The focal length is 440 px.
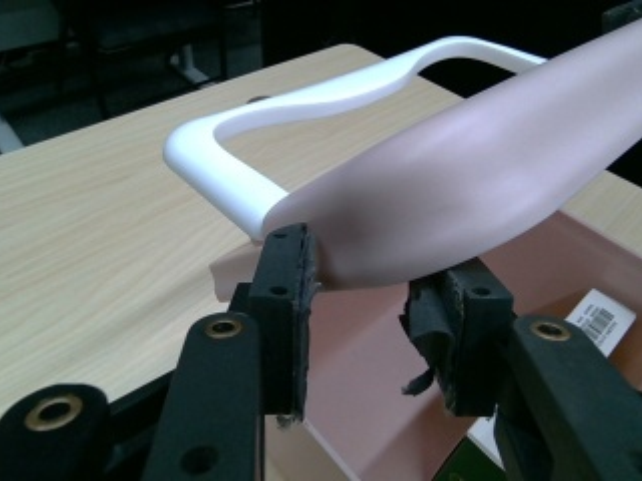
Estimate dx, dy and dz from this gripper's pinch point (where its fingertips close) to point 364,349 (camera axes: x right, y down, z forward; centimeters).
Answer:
(2.3, 7.8, 22.3)

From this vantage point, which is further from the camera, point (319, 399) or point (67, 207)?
point (67, 207)

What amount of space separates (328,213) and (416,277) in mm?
23

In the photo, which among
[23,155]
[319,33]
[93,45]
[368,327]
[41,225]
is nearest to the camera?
[368,327]

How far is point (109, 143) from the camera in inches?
19.50

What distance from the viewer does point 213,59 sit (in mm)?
1946

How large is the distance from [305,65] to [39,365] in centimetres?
54.2

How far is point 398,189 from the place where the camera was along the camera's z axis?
0.279 ft

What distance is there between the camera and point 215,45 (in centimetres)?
204.9

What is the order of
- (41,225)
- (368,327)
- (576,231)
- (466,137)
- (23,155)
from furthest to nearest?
(23,155) → (41,225) → (368,327) → (576,231) → (466,137)

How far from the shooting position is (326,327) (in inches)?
11.99

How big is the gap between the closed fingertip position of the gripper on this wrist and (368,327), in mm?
242

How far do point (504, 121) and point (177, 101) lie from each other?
1.821ft

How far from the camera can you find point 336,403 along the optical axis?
0.31m

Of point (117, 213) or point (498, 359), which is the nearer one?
point (498, 359)

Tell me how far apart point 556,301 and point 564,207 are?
0.22 m

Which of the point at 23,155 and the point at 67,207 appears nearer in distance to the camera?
the point at 67,207

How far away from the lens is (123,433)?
0.06 m

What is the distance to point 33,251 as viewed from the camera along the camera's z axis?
14.89 inches

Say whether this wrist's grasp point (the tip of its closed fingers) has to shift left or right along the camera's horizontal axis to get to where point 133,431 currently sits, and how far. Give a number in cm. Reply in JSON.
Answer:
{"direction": "left", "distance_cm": 3.9}

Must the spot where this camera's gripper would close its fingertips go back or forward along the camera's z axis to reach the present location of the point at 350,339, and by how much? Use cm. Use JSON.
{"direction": "forward", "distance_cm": 22.4}

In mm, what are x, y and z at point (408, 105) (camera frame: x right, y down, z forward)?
(123, -191, 611)

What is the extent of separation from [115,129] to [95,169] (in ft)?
0.26

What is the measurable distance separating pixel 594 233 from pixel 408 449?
18.3 centimetres

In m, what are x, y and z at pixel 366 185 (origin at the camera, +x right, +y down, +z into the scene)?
(0.009, -0.011, 0.087)

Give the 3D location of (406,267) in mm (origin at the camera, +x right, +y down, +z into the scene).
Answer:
(17, 6, 89)

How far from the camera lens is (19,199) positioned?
1.382 ft
